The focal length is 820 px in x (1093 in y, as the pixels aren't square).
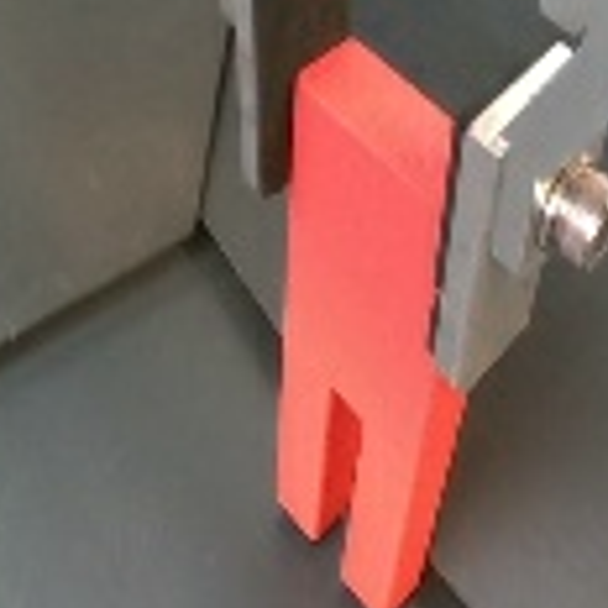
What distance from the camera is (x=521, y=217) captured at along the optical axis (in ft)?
0.375

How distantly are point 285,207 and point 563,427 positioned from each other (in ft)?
0.315

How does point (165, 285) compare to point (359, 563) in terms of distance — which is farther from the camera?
point (165, 285)

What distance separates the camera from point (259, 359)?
25.1 cm

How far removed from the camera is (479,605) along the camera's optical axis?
0.196 m

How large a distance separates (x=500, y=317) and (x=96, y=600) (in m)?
0.125

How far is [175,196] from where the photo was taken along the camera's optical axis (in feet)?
0.862

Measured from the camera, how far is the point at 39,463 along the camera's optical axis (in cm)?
22.7

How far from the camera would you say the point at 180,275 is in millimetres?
268

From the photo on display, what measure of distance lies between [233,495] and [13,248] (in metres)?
0.083

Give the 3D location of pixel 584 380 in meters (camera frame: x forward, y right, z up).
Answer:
(0.191, 0.066, -0.014)

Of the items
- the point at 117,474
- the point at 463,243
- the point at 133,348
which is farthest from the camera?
the point at 133,348

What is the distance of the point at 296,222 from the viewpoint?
0.167 meters

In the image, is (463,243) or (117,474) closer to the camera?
(463,243)

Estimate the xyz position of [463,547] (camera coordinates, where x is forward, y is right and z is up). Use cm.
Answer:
(20.0, 4.0, -4.6)

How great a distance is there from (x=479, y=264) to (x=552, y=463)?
8.4 cm

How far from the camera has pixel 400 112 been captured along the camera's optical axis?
148 mm

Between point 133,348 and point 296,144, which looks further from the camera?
point 133,348

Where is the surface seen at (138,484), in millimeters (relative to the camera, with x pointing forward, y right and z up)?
(226, -45, -38)

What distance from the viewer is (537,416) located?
0.196 metres

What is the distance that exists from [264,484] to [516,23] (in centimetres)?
11.4

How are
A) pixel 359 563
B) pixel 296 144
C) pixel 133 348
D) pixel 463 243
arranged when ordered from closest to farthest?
1. pixel 463 243
2. pixel 296 144
3. pixel 359 563
4. pixel 133 348

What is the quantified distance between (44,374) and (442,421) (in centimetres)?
13.1
